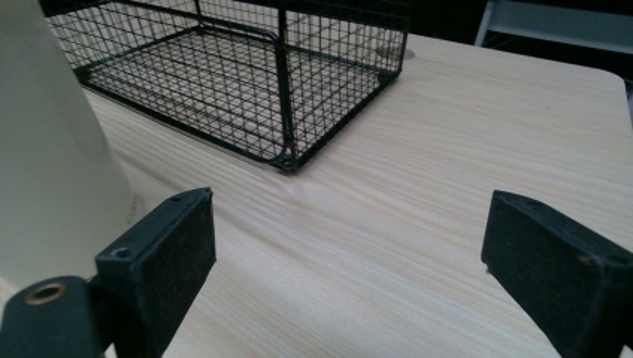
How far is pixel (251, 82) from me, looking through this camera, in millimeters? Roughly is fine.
about 359 mm

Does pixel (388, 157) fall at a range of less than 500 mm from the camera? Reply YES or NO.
YES

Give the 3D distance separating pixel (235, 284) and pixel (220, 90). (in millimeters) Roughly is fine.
about 235 mm

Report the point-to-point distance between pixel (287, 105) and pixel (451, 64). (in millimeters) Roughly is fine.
about 283 mm

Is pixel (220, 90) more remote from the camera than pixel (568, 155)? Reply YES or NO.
YES

